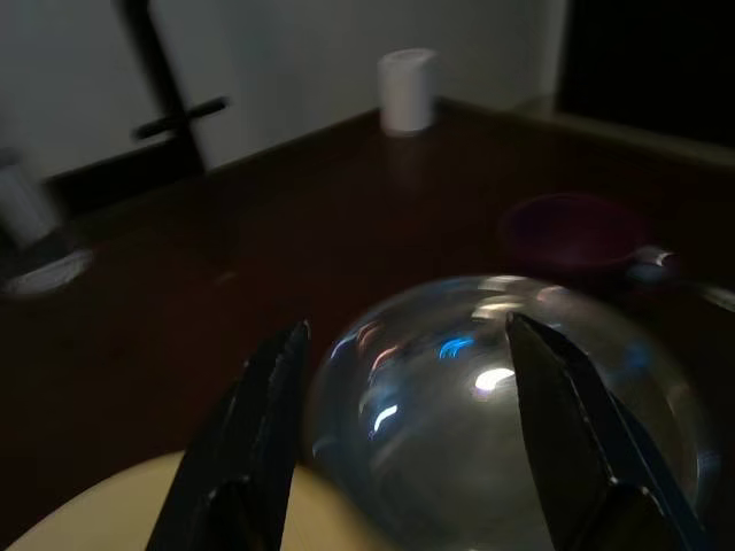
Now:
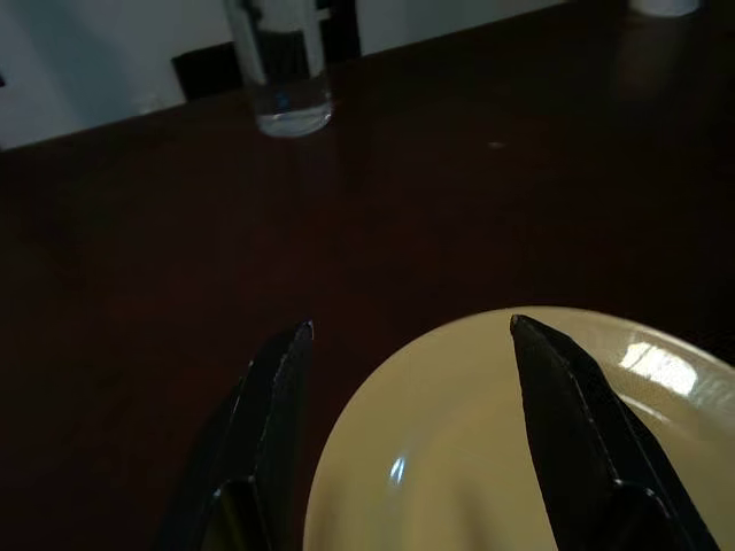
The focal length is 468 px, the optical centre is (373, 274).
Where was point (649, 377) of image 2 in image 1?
hidden
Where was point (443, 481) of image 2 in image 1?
out of view
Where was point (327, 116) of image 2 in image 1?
[79, 265]
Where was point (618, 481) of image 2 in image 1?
on the gripper
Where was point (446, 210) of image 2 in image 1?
[142, 349]
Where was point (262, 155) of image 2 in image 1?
[7, 311]
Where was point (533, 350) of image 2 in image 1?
on the gripper
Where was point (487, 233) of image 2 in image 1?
[166, 367]
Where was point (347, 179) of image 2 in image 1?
[73, 328]
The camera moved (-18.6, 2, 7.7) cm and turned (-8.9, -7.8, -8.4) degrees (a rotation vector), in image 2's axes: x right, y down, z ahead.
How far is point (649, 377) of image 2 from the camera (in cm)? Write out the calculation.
In image 1: hidden, so can't triangulate
Depth by eye ≈ 20.5 cm
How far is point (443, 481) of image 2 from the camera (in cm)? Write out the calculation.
In image 1: out of view, so can't triangulate
Depth by eye ≈ 19.1 cm
